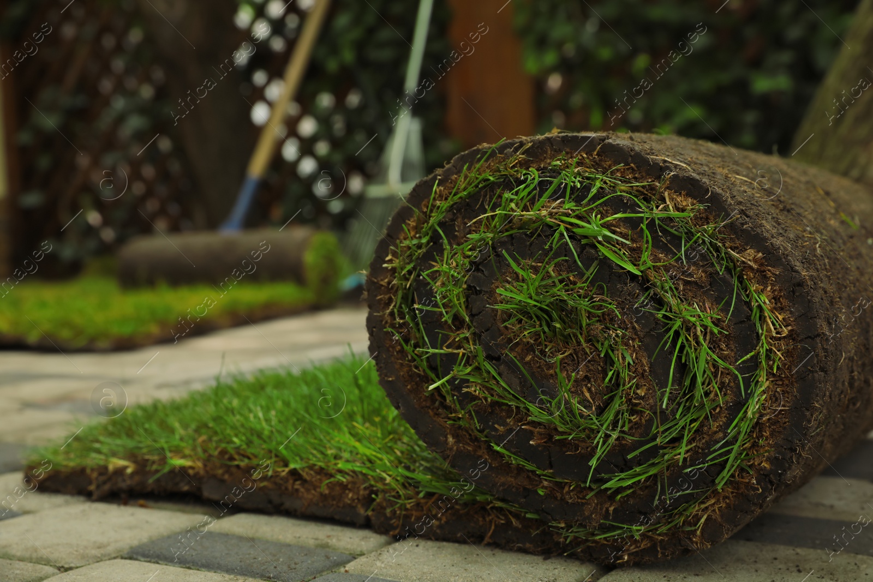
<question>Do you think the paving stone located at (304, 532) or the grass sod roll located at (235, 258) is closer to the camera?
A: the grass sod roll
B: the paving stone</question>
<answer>B</answer>
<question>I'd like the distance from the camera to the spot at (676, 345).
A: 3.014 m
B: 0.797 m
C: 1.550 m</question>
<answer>B</answer>
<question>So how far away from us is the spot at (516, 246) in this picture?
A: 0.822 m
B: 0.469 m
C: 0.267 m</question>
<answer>A</answer>
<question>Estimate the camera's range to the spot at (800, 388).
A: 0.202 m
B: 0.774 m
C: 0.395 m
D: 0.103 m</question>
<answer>B</answer>
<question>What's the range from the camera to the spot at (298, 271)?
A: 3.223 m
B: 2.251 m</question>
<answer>B</answer>
